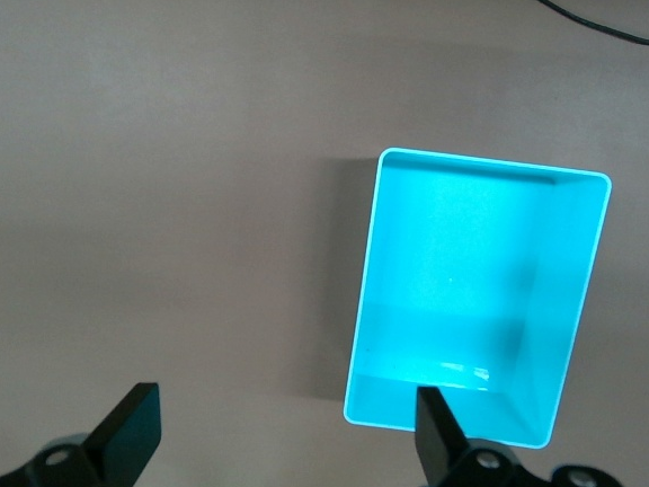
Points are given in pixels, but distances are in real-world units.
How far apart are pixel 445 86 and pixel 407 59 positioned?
0.055 m

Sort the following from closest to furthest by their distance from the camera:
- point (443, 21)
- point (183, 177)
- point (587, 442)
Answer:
point (443, 21) < point (183, 177) < point (587, 442)

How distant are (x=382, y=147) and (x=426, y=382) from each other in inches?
12.21

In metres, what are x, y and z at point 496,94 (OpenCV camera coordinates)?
(0.202, -0.176, 0.509)

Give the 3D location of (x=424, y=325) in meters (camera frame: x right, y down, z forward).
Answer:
(0.127, 0.104, 0.561)

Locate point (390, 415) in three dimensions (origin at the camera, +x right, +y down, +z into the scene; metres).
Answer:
(0.074, 0.194, 0.495)

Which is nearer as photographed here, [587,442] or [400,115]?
[400,115]

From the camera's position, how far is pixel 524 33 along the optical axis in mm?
495

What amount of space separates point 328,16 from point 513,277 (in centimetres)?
38.6

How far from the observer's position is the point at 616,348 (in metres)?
0.556

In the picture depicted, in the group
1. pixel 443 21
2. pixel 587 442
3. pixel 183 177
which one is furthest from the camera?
pixel 587 442

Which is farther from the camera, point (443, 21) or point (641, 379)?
point (641, 379)

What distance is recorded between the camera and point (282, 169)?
53.7 cm

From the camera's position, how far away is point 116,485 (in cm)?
11.8

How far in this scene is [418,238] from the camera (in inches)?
21.29

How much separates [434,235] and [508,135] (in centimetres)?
14.6

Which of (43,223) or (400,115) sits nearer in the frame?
(400,115)

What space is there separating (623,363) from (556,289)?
0.175 meters

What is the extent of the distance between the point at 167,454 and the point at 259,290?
11.14 inches

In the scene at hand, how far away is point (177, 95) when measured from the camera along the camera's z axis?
0.527 meters

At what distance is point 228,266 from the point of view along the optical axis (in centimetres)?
56.3

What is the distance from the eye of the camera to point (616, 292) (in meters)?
0.543

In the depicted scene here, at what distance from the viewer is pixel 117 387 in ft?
1.982
